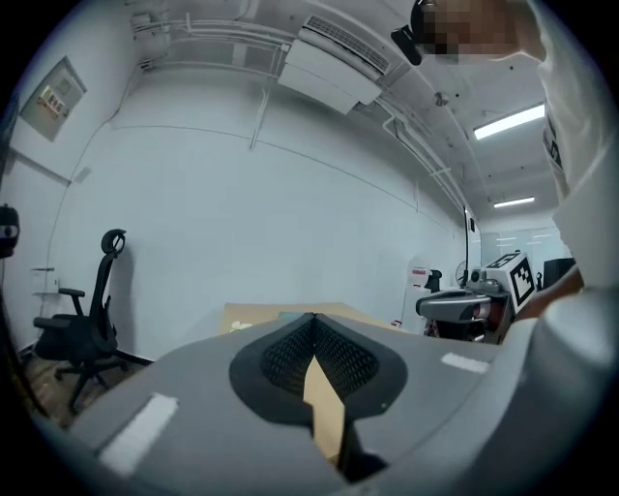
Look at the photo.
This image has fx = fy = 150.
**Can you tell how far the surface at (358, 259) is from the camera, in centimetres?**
146.9

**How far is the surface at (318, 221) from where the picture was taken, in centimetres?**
128.6

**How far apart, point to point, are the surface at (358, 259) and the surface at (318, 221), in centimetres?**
58.3

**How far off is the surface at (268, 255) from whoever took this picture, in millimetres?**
1085

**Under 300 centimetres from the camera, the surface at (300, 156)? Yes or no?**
Yes

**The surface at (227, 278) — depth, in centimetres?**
94.9

